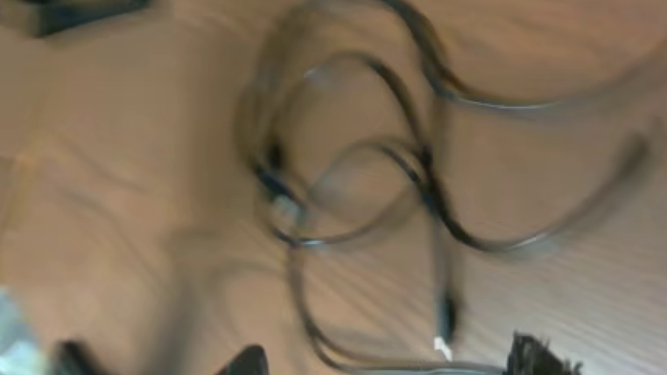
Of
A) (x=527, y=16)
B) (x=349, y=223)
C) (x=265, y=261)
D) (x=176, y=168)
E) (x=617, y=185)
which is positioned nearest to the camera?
(x=617, y=185)

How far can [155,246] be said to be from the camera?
542mm

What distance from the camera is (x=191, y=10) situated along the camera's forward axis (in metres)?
0.575

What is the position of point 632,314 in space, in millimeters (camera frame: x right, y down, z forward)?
(133, 57, 221)

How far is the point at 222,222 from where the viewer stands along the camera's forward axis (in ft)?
1.523

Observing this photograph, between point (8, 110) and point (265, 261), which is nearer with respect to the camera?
point (265, 261)

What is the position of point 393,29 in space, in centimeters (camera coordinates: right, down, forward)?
(4.2, -10.8, 35.8)

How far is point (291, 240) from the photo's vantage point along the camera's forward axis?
1.295ft

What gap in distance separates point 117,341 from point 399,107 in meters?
0.412

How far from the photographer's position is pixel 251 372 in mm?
82

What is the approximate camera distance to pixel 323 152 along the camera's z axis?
38.6cm

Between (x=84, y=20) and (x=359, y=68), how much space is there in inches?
6.93

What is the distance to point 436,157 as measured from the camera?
0.313 meters

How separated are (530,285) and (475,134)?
3.57 inches

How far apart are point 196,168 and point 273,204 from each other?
0.129m

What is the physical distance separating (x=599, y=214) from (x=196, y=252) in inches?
13.93

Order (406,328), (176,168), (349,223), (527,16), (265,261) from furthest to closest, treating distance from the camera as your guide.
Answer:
1. (176,168)
2. (265,261)
3. (349,223)
4. (406,328)
5. (527,16)

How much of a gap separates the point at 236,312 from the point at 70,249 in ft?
1.237

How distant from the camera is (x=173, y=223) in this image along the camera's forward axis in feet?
1.715

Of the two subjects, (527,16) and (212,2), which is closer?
(527,16)

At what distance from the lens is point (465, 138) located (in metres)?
0.301

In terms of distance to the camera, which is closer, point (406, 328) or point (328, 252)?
point (406, 328)

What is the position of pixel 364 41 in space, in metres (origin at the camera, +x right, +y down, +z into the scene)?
(0.023, -0.104, 0.376)
